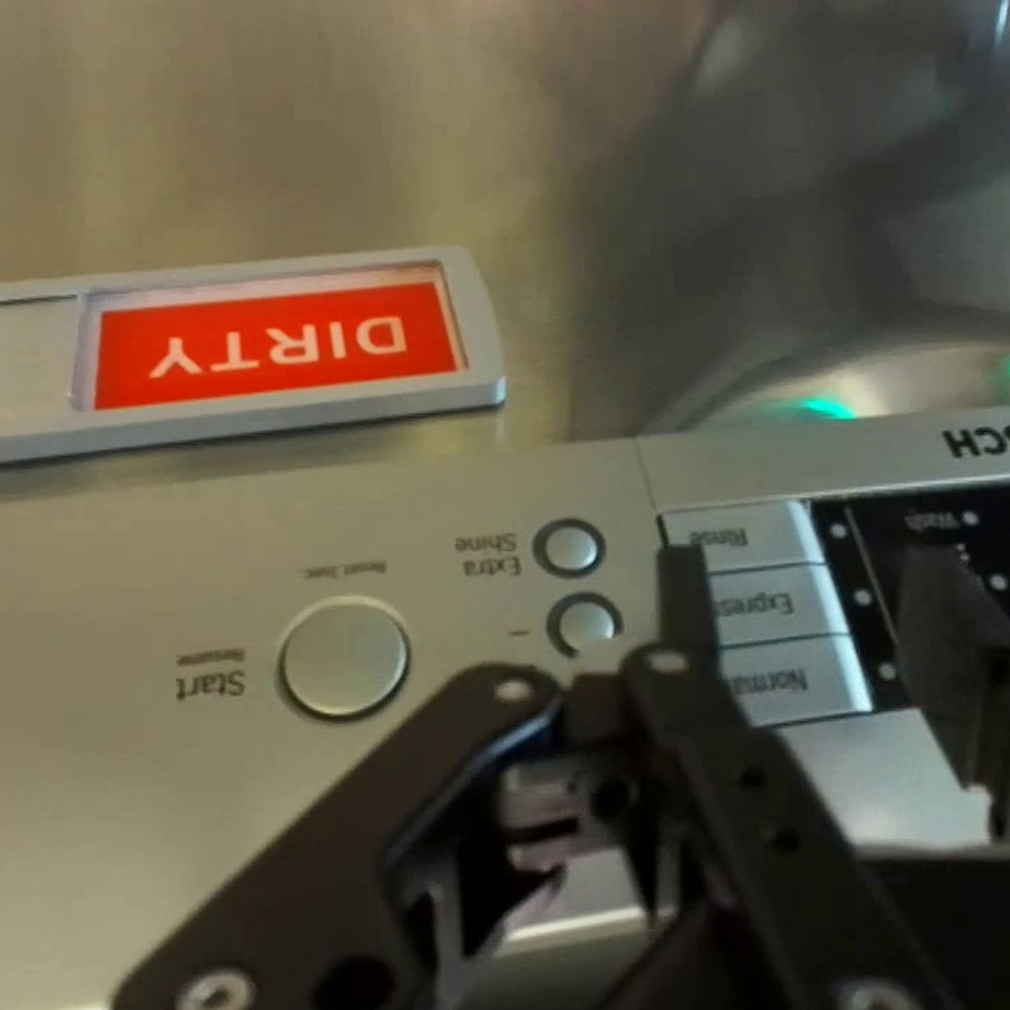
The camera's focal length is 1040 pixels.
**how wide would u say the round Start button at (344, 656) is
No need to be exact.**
Approx. 2 cm

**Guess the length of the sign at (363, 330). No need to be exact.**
Approx. 7 cm

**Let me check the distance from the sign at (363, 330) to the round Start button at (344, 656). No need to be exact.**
Approx. 9 cm

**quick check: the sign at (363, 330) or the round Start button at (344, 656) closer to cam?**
The round Start button

